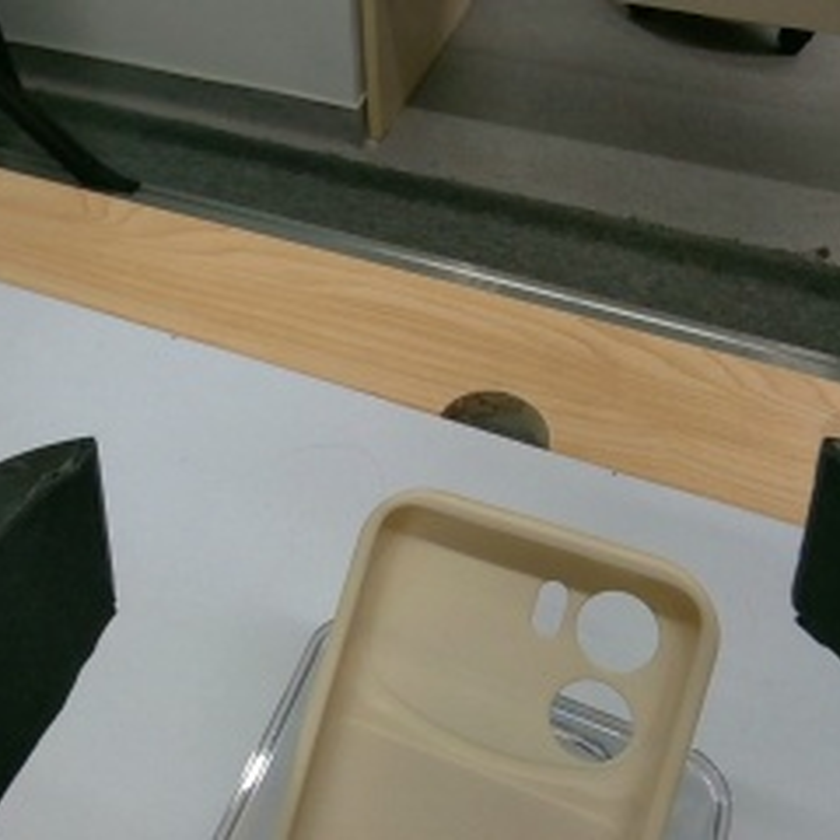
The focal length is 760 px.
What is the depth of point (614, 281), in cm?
126.5
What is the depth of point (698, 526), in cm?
28.3
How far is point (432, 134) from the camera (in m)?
1.526
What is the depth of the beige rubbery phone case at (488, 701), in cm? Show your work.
Actual size ≈ 8.1 cm
Opposite edges: (327, 655), (684, 757)
Size in pixels = √((684 − 327)² + (757 − 655)²) = 371 px
Depth = focal length × actual size / size in pixels = 760 × 8.1 / 371 = 16.6 cm
